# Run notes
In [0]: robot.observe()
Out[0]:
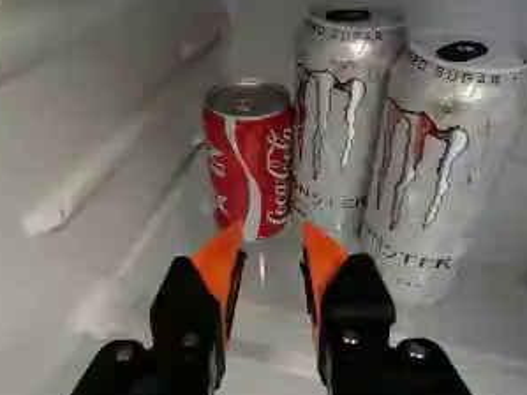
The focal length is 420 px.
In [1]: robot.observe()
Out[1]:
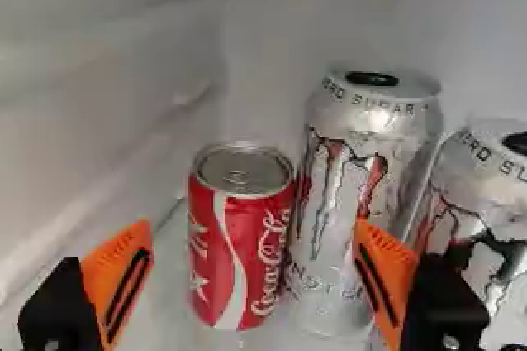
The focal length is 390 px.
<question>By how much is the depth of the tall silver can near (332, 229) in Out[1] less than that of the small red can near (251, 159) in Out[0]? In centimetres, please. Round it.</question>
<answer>7cm.</answer>
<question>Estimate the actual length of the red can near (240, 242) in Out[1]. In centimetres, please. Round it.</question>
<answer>11cm.</answer>
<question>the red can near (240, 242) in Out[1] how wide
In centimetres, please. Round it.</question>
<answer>5cm.</answer>
